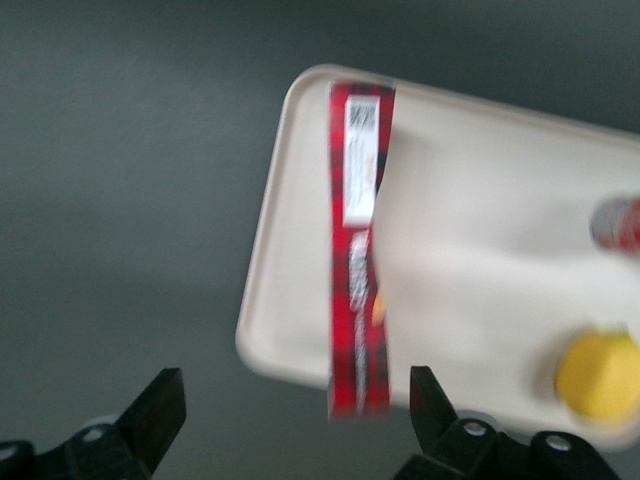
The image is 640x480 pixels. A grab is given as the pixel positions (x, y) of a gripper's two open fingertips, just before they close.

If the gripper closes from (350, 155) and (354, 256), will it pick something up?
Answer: No

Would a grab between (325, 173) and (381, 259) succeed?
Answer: No

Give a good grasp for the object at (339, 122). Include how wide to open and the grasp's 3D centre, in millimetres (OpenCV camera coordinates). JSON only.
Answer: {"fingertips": [[316, 236], [385, 238]], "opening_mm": 53, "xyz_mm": [22, -6, 298]}

